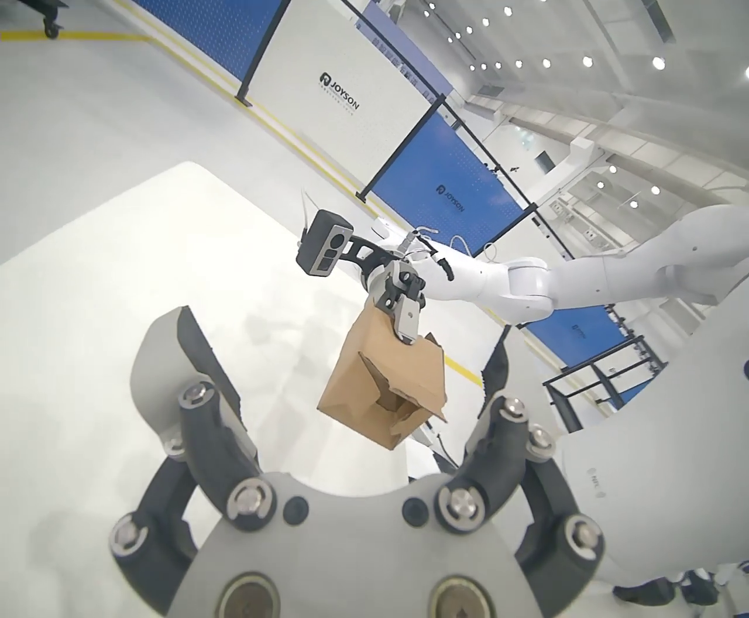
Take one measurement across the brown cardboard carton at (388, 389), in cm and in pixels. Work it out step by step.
Actual size ≈ 9.9 cm
Edge pixels: (363, 434), (416, 340)
Size in the image = √((416 - 363)² + (434 - 340)²) = 108 px
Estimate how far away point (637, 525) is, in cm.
29.3
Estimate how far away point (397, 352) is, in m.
0.237
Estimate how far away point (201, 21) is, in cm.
211.7
